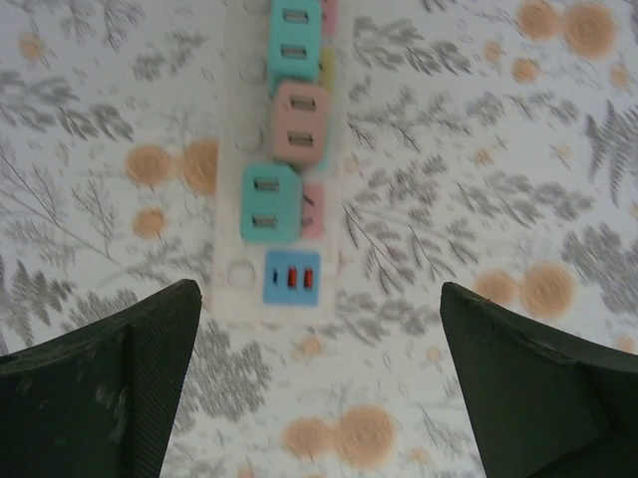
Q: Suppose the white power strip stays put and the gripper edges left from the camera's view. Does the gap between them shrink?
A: Yes
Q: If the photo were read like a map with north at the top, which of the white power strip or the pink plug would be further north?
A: The pink plug
